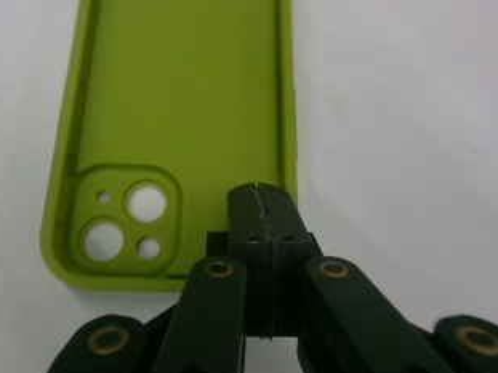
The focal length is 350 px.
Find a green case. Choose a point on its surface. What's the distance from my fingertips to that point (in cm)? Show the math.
Where the fingertips would meet: at (254, 212), depth ≈ 11.2 cm
Green case: at (176, 132), depth ≈ 11.4 cm
Ahead = object depth − fingertip depth = 11.4 − 11.2 = 0.2 cm
Right of the fingertips ≈ -2.5 cm
Down from the fingertips ≈ -2.6 cm
Straight-line distance = √(ahead² + right² + down²) = √(0.2² + (-2.5)² + (-2.6)²) = 3.6 cm
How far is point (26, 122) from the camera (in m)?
0.12
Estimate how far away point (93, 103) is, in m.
0.12
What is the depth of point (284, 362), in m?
0.10
